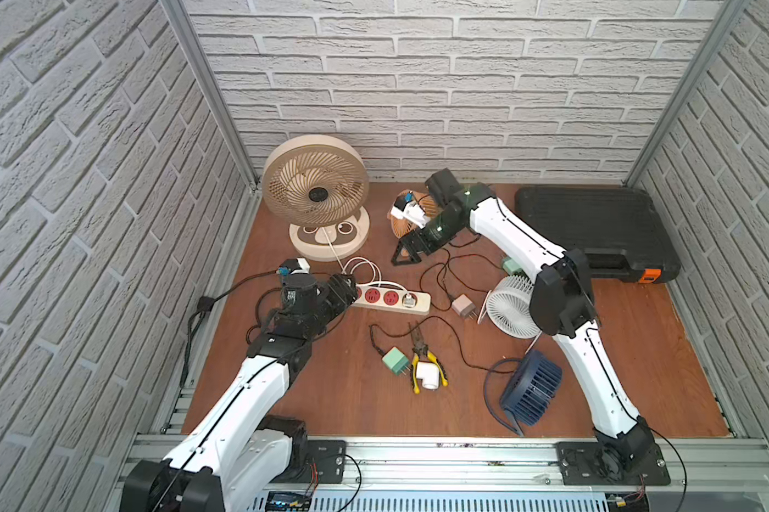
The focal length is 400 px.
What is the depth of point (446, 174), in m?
0.828
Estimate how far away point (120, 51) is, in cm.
71.4
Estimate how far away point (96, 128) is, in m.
0.663
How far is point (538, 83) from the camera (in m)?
1.012
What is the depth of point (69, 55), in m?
0.604
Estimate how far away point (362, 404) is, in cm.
82.5
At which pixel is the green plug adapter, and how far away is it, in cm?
(394, 359), 85.8 cm
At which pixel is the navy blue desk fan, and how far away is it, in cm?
(530, 388), 72.0 cm
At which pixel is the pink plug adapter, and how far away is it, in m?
(463, 305), 0.946 m
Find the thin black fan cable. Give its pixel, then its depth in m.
(382, 353), 0.878 m
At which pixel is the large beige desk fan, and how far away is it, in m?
(318, 185), 0.871 m
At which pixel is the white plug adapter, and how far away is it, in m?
(428, 372), 0.842 m
